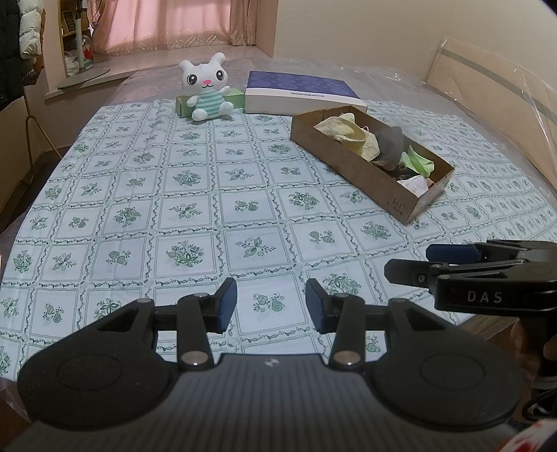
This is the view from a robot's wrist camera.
real distance the green box at pixel (183,103) to the white plush bunny at pixel (206,91): 3 inches
farther object (the green box at pixel (183,103) | the floral tablecloth at pixel (195,195)): the green box
more remote of the spot at pixel (175,320) and the white plush bunny at pixel (206,91): the white plush bunny at pixel (206,91)
the spot at pixel (140,378)-to-spot at pixel (338,228) depth gap: 14 inches
farther from viewpoint the spot at pixel (453,179) vs the spot at pixel (462,280): the spot at pixel (453,179)
